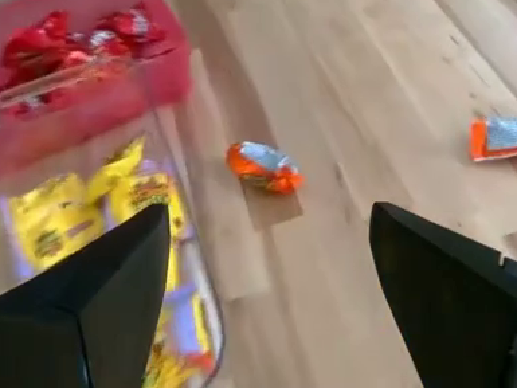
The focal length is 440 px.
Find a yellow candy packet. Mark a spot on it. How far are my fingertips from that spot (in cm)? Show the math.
Where the fingertips would meet: pixel (277, 220), depth: about 10.9 cm
Yellow candy packet: pixel (58, 222), depth: about 37.1 cm
Ahead = object depth - fingertip depth = 37.1 - 10.9 = 26.2 cm
Right of the fingertips: about -16.2 cm
Down from the fingertips: about 4.7 cm
Distance = sqrt(ahead^2 + right^2 + down^2) = sqrt(26.2^2 + (-16.2)^2 + 4.7^2) = 31.2 cm
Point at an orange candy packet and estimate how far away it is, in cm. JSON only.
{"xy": [505, 137], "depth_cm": 35.1}
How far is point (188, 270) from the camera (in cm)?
34.9
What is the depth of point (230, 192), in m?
0.38
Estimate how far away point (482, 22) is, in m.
0.46
